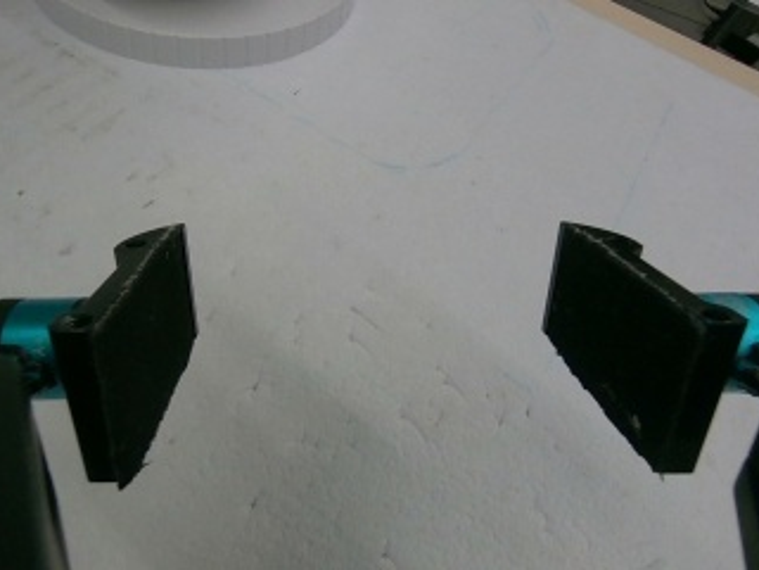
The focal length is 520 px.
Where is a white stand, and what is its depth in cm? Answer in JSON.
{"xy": [171, 32], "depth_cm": 22.2}
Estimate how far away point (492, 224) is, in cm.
20.5
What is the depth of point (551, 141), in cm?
23.8
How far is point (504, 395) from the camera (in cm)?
16.6
